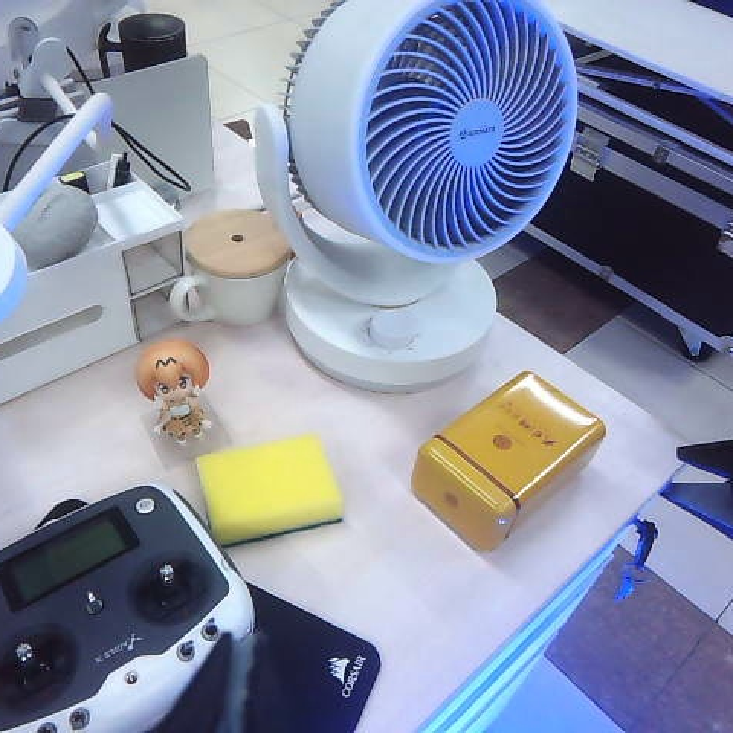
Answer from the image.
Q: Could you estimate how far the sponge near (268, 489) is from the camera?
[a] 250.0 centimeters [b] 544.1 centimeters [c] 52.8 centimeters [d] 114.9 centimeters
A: [c] 52.8 centimeters
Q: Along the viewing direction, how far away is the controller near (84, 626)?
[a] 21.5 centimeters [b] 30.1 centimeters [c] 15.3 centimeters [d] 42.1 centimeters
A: [d] 42.1 centimeters
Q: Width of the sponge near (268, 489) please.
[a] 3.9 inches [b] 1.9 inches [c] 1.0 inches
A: [a] 3.9 inches
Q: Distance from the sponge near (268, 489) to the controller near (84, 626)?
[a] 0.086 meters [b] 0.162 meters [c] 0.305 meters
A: [b] 0.162 meters
